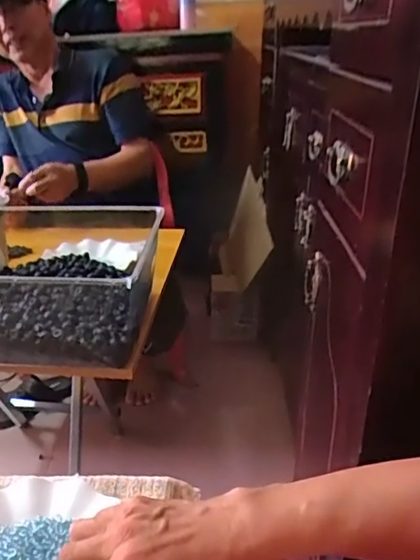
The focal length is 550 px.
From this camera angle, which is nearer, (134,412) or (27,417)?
(27,417)

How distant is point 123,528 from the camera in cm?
37.2

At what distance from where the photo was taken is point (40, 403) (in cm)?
134.3

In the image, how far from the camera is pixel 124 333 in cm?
72.7

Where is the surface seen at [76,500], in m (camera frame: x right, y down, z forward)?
(-0.123, 0.204, 0.484)

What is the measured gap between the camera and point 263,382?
1852mm

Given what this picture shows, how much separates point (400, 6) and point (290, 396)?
134.7 centimetres

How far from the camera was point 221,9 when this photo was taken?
2380 millimetres

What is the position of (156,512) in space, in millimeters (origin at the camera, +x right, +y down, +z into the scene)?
(-39, 171, 388)

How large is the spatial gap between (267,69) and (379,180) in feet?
3.425

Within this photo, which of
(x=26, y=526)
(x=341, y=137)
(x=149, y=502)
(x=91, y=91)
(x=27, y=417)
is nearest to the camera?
(x=149, y=502)

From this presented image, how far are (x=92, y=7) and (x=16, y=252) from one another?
0.852m

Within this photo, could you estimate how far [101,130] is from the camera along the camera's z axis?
4.699ft

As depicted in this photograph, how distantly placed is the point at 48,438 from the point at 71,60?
994 mm

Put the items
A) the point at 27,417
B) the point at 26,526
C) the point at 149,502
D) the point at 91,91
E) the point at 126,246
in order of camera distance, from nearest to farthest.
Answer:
the point at 149,502 < the point at 26,526 < the point at 126,246 < the point at 27,417 < the point at 91,91

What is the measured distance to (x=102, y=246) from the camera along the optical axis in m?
1.097

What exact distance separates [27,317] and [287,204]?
88.5 cm

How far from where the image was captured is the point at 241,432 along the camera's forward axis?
1.892m

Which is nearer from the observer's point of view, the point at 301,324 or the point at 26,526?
the point at 26,526

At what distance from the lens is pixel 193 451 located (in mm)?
1895

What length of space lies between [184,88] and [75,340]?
1.223 meters

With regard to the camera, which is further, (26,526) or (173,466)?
(173,466)

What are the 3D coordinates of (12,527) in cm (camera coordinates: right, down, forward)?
(-17.3, 21.6, 45.0)
